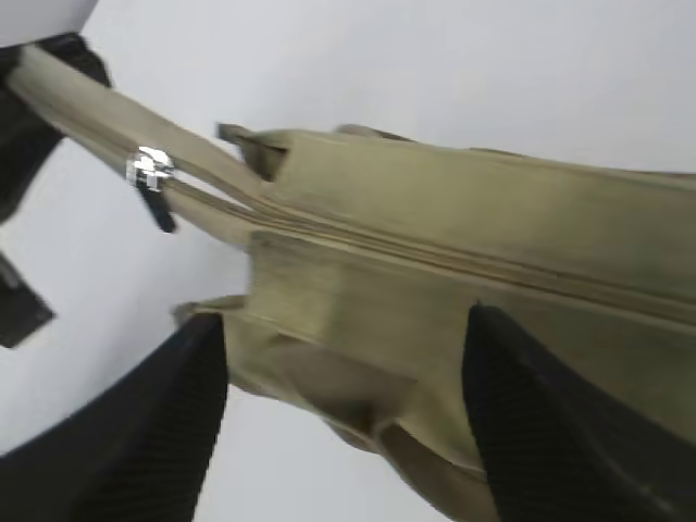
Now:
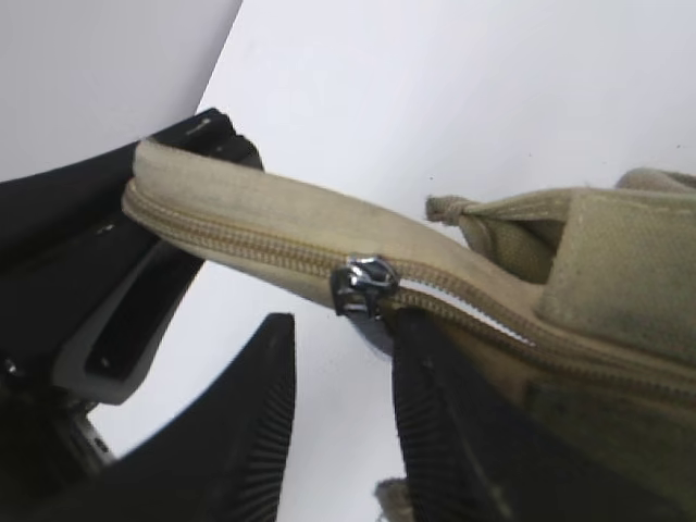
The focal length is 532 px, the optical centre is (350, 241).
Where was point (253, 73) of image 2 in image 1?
[133, 22]
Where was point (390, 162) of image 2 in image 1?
[245, 117]
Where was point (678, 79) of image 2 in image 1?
[455, 82]
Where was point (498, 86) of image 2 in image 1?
[335, 67]
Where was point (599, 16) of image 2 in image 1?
[413, 26]
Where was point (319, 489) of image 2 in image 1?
hidden
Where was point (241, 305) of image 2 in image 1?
[98, 226]
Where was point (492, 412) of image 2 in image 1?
on the gripper
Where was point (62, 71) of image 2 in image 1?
out of view
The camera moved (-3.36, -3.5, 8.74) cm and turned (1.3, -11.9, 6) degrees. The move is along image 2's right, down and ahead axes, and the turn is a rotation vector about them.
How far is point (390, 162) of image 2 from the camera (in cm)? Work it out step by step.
Same point in image 1: (245, 117)
Lens distortion: small
Without the rotation = (245, 117) rotated by (-1.3, 11.9, -6) degrees = (345, 138)
Disparity in x = 345 - 390 = -45 px
Pixels from centre = 345 - 350 = -5 px
Depth = (focal length × move right - pixels from centre × move ahead) / disparity = (532 × (-3.36) - (-5) × 8.74) / (-45) = (-1787.52 - (-43.7)) / (-45) = -1743.82 / (-45) = 38.8 cm
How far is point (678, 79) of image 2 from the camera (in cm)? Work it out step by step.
Same point in image 1: (455, 82)
Lens distortion: small
Without the rotation = (455, 82) rotated by (-1.3, 11.9, -6) degrees = (557, 69)
Disparity in x = 557 - 678 = -121 px
Pixels from centre = 557 - 350 = 207 px
Depth = (focal length × move right - pixels from centre × move ahead) / disparity = (532 × (-3.36) - 207 × 8.74) / (-121) = (-1787.52 - 1809.18) / (-121) = -3596.7 / (-121) = 29.7 cm
